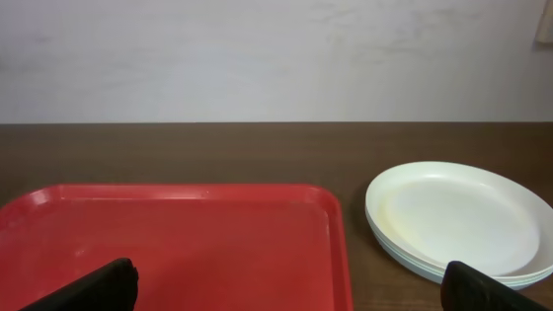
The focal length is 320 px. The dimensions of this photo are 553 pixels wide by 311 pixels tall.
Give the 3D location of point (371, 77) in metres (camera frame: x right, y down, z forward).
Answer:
(0.171, -0.139, 0.567)

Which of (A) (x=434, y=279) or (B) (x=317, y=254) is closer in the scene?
(A) (x=434, y=279)

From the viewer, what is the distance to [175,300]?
28.5cm

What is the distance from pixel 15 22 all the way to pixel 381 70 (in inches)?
26.43

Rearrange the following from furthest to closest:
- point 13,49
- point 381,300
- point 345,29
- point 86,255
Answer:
1. point 13,49
2. point 345,29
3. point 86,255
4. point 381,300

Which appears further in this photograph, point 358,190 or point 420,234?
point 358,190

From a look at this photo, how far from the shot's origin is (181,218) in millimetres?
385

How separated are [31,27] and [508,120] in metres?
0.90

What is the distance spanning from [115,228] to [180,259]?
0.340ft

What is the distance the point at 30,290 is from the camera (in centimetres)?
30.5

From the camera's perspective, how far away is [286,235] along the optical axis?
349mm

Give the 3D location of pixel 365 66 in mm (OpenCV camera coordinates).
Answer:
(158, -156, 559)

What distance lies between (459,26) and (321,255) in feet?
1.45

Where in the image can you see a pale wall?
(270,50)

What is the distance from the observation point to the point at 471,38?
1.687 feet

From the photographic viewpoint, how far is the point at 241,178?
46.0 cm

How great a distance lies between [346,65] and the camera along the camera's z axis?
1.845 ft

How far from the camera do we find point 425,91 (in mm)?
566
